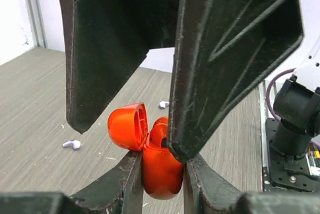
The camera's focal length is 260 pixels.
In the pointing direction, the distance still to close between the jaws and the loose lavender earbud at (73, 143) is 18cm.
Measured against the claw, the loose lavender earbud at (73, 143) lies left.
